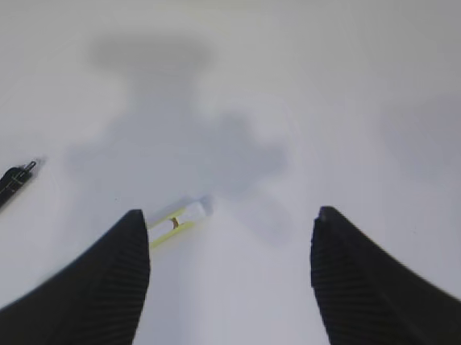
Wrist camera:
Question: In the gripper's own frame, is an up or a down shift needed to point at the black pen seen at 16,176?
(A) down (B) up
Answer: (A) down

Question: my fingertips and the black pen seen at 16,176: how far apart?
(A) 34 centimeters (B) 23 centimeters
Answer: (B) 23 centimeters

